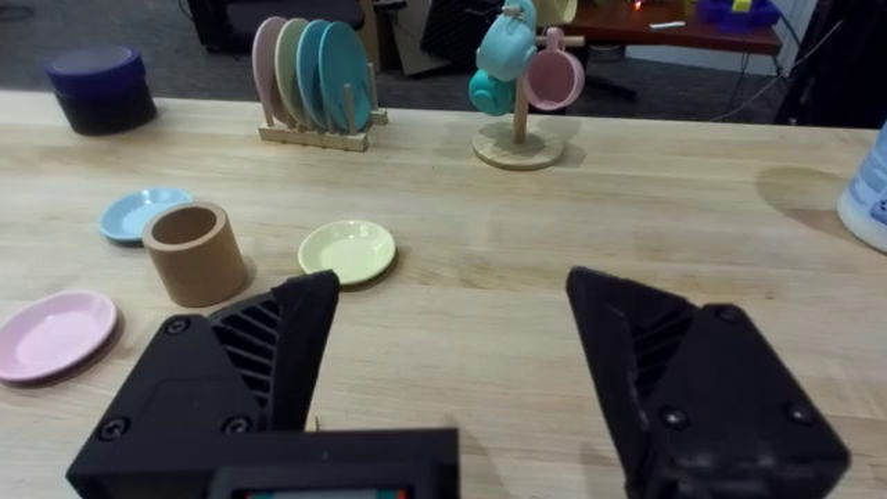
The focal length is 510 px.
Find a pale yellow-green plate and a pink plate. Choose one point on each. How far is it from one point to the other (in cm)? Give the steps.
Pale yellow-green plate: at (347, 250), depth ≈ 43.1 cm
Pink plate: at (51, 334), depth ≈ 35.7 cm
Offset across the image ≈ 20.2 cm
Depth offset = 43.1 − 35.7 = 7.4 cm
Straight-line distance = √(offset across the image² + depth offset²) = √(20.2² + 7.4²) = 21.5 cm
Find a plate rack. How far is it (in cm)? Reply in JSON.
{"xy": [316, 139], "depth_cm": 56.7}
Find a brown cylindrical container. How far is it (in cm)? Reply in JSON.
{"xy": [194, 252], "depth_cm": 35.4}
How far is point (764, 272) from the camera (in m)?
0.42
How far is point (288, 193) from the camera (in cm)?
50.2
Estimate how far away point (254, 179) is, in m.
0.52
